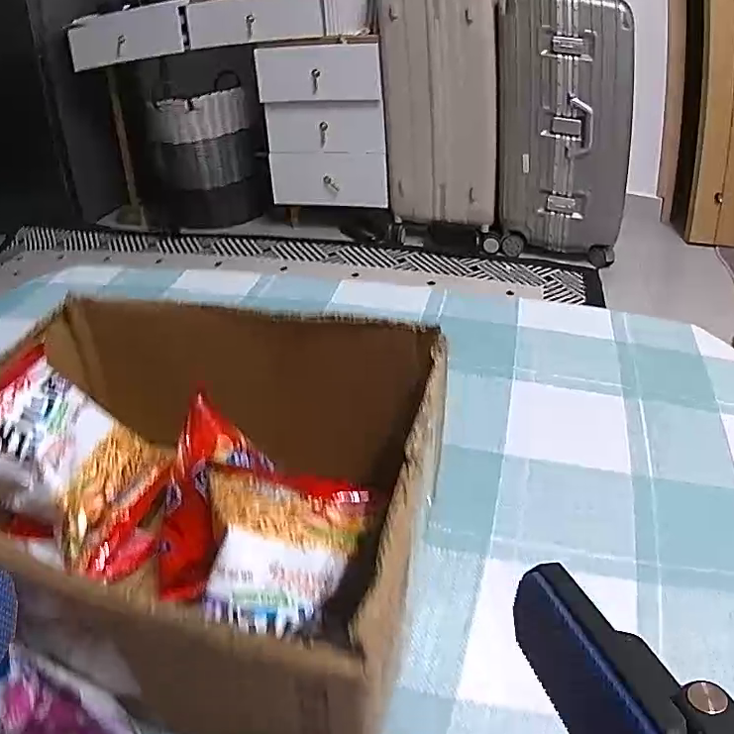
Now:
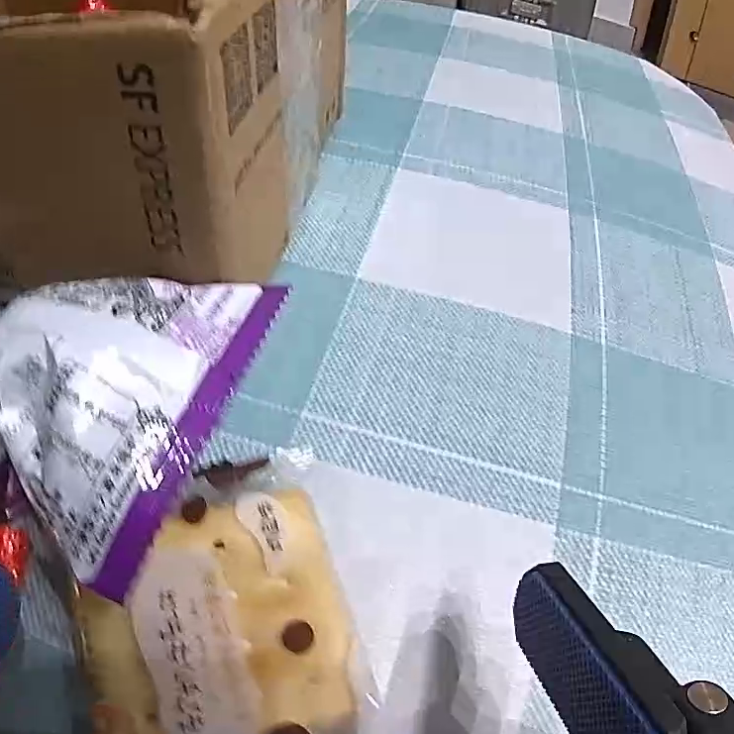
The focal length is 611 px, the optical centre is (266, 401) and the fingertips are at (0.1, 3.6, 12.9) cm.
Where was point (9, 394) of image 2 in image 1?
out of view
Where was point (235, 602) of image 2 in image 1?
out of view
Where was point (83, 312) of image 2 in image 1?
out of view
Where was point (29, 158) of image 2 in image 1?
[196, 688]
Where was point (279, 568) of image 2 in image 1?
out of view
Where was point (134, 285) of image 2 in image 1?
out of view
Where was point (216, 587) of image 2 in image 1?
out of view
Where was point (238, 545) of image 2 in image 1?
out of view
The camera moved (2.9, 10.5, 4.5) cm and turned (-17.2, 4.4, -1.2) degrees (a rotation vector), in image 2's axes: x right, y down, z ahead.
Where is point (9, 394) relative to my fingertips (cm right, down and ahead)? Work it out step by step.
Match in image 1: out of view, so can't triangulate
Depth ≈ 14.4 cm
Right of the camera ≈ -6.5 cm
Down from the camera ≈ -0.2 cm
Offset = (right, down, depth) - fingertips = (-6.5, -0.2, 14.4) - (0.1, 3.6, 12.9) = (-6.6, -3.8, 1.5) cm
Between the fingers? no
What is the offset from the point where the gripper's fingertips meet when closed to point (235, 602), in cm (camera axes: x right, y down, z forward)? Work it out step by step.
Match in image 1: out of view, so can't triangulate
Depth ≈ 14.2 cm
Right of the camera ≈ -0.7 cm
Down from the camera ≈ 4.9 cm
Offset = (right, down, depth) - fingertips = (-0.7, 4.9, 14.2) - (0.1, 3.6, 12.9) = (-0.8, 1.3, 1.3) cm
Between the fingers? maybe
